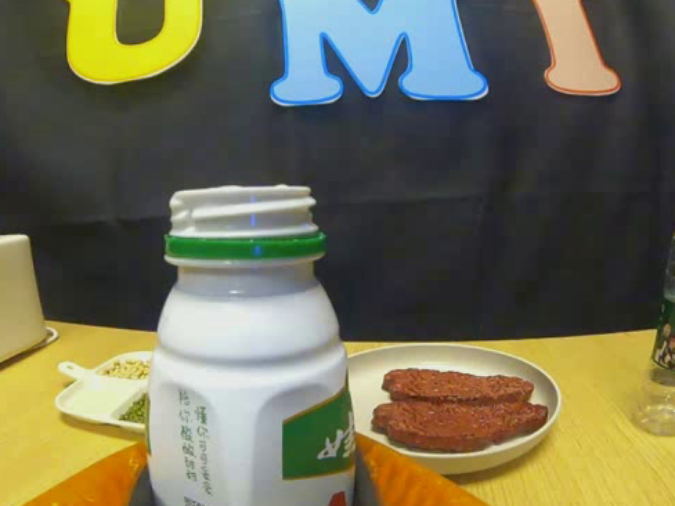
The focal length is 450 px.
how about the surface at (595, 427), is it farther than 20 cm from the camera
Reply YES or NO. YES.
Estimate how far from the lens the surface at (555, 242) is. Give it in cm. About 61.3 cm.
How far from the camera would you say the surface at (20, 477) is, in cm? About 19.0 cm.
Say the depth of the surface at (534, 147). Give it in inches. About 23.4 in.
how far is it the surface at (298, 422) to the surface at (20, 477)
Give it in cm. About 23.6 cm.
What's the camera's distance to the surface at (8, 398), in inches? About 11.6 in.
